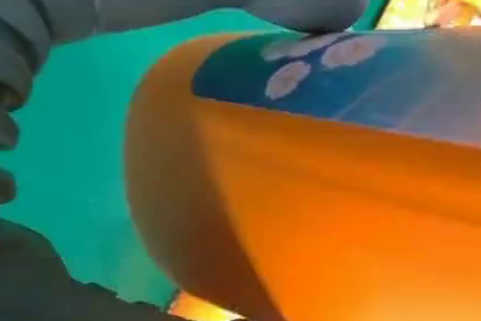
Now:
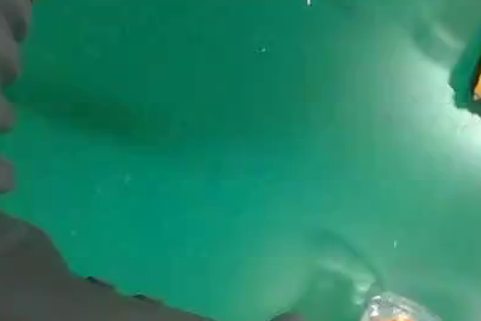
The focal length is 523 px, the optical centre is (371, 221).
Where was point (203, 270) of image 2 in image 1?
[26, 183]
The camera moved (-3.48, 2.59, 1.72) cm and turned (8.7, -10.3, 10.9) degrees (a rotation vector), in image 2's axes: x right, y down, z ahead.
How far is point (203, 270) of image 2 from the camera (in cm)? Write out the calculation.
In image 1: (26, 183)
Lens distortion: small
Without the rotation = (26, 183) rotated by (-8.7, 10.3, -10.9) degrees = (151, 314)
Disparity in x = 151 − 203 = -52 px
Pixels from centre = 151 − 371 = -220 px
Depth = (focal length × move right − pixels from centre × move ahead) ÷ disparity = (523 × (-3.48) − (-220) × 1.72) ÷ (-52) = (-1820.04 − (-378.4)) ÷ (-52) = -1441.64 ÷ (-52) = 27.7 cm
